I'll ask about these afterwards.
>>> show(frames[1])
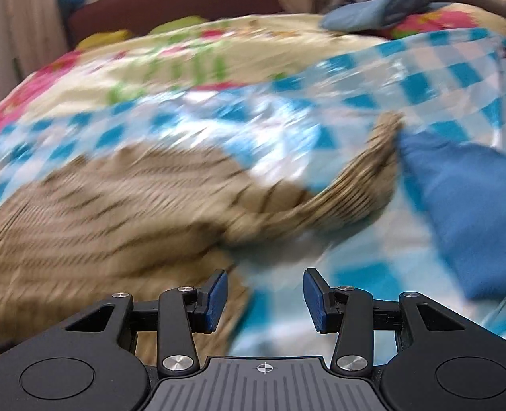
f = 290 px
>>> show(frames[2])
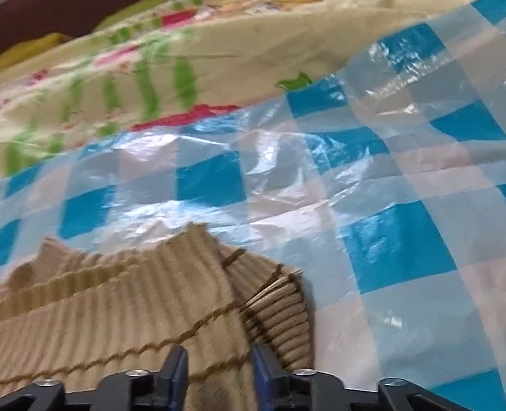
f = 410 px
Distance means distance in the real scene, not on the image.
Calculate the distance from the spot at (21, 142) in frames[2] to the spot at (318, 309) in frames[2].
47.6 centimetres
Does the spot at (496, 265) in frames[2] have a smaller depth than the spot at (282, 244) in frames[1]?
yes
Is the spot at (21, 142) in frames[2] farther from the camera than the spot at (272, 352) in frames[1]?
yes
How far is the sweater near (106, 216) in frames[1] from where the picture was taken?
29.4 centimetres
